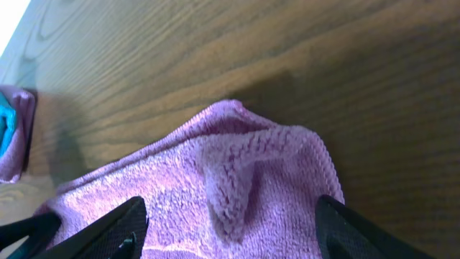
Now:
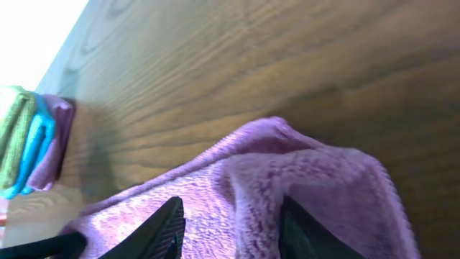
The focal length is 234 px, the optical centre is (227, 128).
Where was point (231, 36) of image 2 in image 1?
[180, 17]
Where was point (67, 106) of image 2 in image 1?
[27, 95]
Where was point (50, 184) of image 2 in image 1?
[17, 176]
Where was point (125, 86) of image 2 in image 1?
[87, 70]
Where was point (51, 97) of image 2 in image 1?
[9, 87]
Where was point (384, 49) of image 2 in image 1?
[295, 22]
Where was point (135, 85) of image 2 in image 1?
[97, 68]
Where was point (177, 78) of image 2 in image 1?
[136, 59]
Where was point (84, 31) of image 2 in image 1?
[38, 16]
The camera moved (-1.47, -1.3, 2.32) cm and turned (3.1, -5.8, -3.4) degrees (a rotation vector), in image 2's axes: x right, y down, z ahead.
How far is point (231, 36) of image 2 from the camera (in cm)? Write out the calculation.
In image 1: (180, 17)
Lens distortion: small
With the camera's turn undone = (180, 17) rotated by (-3.1, 5.8, 3.4) degrees = (211, 32)
Disparity in x = 211 - 231 = -20 px
Pixels from centre = 211 - 227 = -16 px
Depth = (focal length · move right - pixels from centre · move ahead) / disparity = (234 · (-1.47) - (-16) · 2.32) / (-20) = (-343.98 - (-37.12)) / (-20) = -306.86 / (-20) = 15.3 cm
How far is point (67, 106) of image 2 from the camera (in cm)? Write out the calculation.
In image 1: (27, 95)
Lens distortion: small
With the camera's turn undone = (27, 95) rotated by (-3.1, 5.8, 3.4) degrees = (68, 100)
Disparity in y = 100 - 106 = -6 px, too small to triangulate
Estimated depth ≈ 36.6 cm
